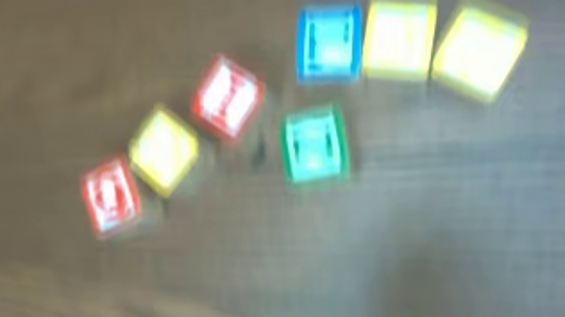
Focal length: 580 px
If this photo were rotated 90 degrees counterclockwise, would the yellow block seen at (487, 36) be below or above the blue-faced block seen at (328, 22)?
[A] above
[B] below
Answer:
A
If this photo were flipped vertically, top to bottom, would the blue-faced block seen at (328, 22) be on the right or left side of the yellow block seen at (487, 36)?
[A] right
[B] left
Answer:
B
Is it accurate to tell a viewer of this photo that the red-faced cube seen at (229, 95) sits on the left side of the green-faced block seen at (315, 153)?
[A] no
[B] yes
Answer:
B
